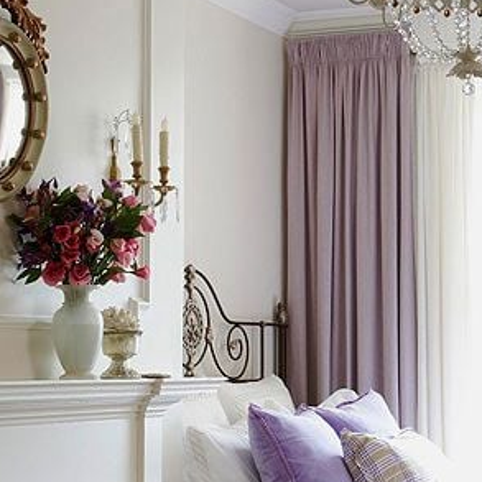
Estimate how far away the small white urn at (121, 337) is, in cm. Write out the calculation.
Edge pixels: (121, 306), (121, 379)
True span ≈ 19.3 cm
Span in pixels = 379 − 306 = 73 px
Focal length ≈ 1400 px
Depth = focal length × true span / span in pixels = 1400 × 19.3 / 73 = 370.1 cm
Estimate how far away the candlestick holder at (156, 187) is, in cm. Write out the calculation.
Edge pixels: (124, 184), (175, 184)
True span ≈ 14.2 cm
Span in pixels = 175 − 124 = 51 px
Depth = focal length × true span / span in pixels = 1400 × 14.2 / 51 = 389.8 cm
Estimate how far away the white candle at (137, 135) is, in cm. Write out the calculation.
Edge pixels: (135, 114), (137, 161)
True span ≈ 13.1 cm
Span in pixels = √((137 − 135)² + (161 − 114)²) = 47 px
Depth = focal length × true span / span in pixels = 1400 × 13.1 / 47 = 390.2 cm
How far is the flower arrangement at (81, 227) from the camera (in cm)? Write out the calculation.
Edge pixels: (8, 226), (156, 226)
True span ≈ 37.1 cm
Span in pixels = 156 − 8 = 148 px
Depth = focal length × true span / span in pixels = 1400 × 37.1 / 148 = 350.9 cm
